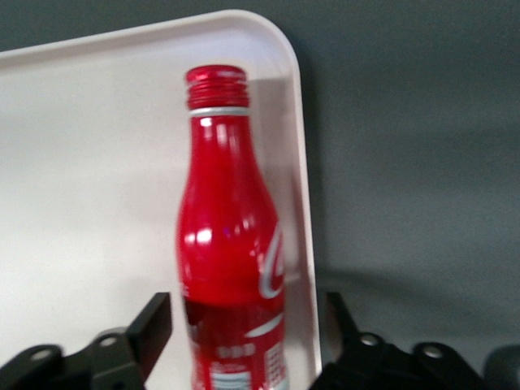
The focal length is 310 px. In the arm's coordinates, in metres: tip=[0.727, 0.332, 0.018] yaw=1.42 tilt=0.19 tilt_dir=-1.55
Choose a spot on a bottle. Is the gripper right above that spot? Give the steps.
Bottle: at (231, 260)
Going straight down, the gripper lands at: (244, 303)
Gap right in the image ~ 0.001 m
Gap up in the image ~ 0.029 m
Image right, in the arm's axes = (cos(yaw), sin(yaw)) = (cos(1.42), sin(1.42)) = (0.150, 0.989)
Image up, in the arm's axes = (-sin(yaw), cos(yaw)) = (-0.989, 0.150)
Move = gap right * image right + gap up * image up = 0.001 * (0.150, 0.989) + 0.029 * (-0.989, 0.150) = (-0.029, 0.005) m
New position = tip + move = (0.727, 0.332) + (-0.029, 0.005) = (0.698, 0.337) m
Length of the move = sqrt((-0.029)**2 + 0.005**2) = 0.029 m
Lined up (within 0.02 m)? 0.029 >= 0.02, so no
